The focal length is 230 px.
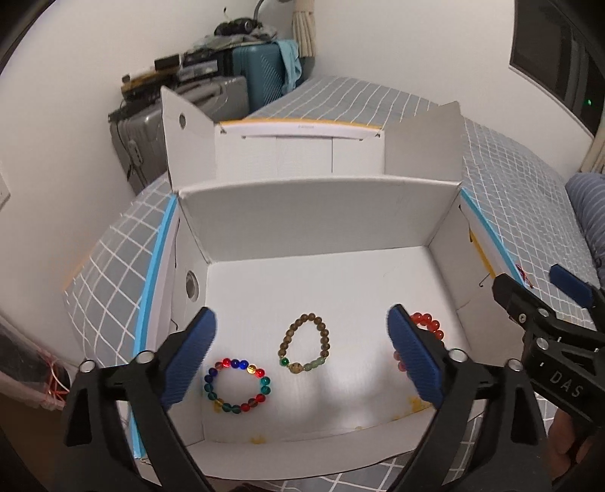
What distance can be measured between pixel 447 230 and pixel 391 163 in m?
0.202

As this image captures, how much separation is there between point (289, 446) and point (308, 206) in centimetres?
24.8

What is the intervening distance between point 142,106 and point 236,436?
2.432 ft

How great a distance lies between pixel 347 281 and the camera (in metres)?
0.284

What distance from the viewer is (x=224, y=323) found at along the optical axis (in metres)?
0.243

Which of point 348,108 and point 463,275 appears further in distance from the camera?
point 348,108

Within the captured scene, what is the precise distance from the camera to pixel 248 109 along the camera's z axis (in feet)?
2.414

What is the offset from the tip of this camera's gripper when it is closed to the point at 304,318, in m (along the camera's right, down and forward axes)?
(0.004, 0.042, 0.116)

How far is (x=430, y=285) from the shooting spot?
281mm

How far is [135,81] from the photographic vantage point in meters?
0.417

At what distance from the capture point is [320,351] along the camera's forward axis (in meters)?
0.227

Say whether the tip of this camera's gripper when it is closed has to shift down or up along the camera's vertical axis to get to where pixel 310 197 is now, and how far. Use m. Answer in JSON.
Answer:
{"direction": "up", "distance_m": 0.086}

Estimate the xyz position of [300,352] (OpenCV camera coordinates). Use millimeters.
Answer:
(0, 108, 226)

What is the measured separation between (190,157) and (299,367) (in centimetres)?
26.6

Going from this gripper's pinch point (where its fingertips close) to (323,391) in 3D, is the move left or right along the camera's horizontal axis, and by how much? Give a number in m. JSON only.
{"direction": "right", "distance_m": 0.024}

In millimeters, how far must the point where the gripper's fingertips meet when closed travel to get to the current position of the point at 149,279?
111

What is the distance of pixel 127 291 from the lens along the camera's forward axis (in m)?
0.248

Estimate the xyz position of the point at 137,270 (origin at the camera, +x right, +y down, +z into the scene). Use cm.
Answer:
(-22.8, 3.0, 26.7)

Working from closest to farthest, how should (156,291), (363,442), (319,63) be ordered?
(156,291), (363,442), (319,63)

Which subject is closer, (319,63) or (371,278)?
(371,278)

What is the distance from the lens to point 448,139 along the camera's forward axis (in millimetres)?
246

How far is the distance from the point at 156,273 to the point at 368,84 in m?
1.151

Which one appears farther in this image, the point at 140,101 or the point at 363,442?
the point at 140,101

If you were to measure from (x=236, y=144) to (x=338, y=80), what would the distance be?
825 millimetres

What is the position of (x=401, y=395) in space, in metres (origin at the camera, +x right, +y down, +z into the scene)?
(0.107, 0.156, 0.195)

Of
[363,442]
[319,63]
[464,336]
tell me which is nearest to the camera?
[363,442]

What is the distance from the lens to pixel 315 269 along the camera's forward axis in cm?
29.2
